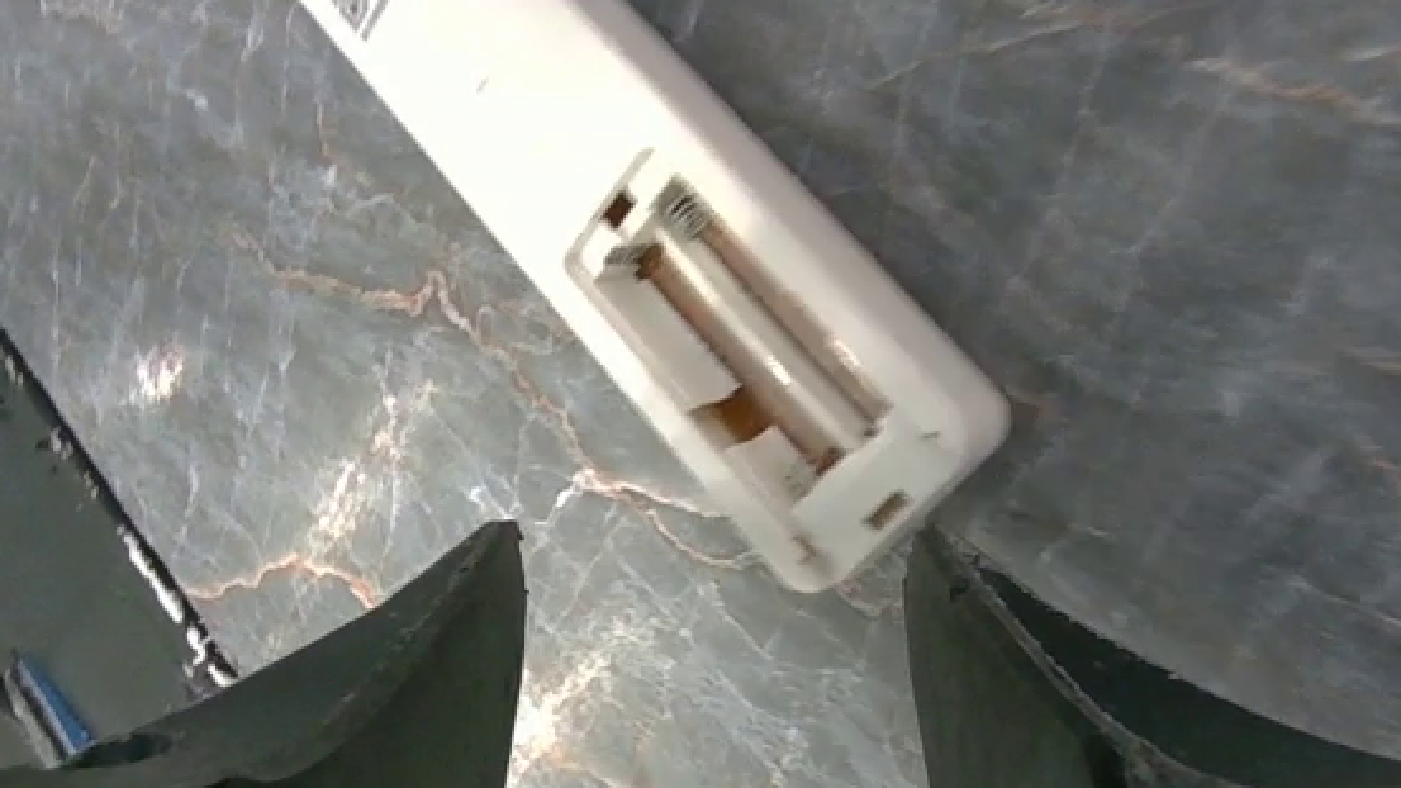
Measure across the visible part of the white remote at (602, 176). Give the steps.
Physical span ~ 3.9 cm
Edges: (515, 257), (703, 84)
Span in the image = sqrt((703 - 515)**2 + (257 - 84)**2) = 255 px
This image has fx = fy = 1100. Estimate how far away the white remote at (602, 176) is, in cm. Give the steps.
Depth = focal length * physical span / span in the image = 1100 * 3.9 / 255 = 16.8 cm
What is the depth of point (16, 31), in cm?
26.3
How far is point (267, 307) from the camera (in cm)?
22.9
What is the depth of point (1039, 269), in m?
0.148
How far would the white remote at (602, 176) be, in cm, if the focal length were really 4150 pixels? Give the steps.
Depth = focal length * physical span / span in the image = 4150 * 3.9 / 255 = 63.5 cm
